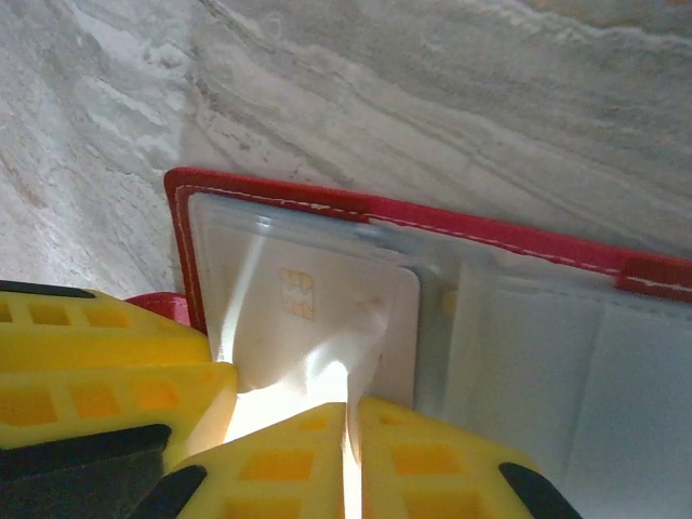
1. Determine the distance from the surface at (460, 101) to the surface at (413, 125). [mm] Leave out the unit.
9
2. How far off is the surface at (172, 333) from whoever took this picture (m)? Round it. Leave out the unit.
0.12
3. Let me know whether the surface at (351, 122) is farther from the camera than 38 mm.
Yes
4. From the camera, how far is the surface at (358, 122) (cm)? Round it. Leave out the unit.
8
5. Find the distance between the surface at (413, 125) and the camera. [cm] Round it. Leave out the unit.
7
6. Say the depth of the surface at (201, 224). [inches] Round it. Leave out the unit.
4
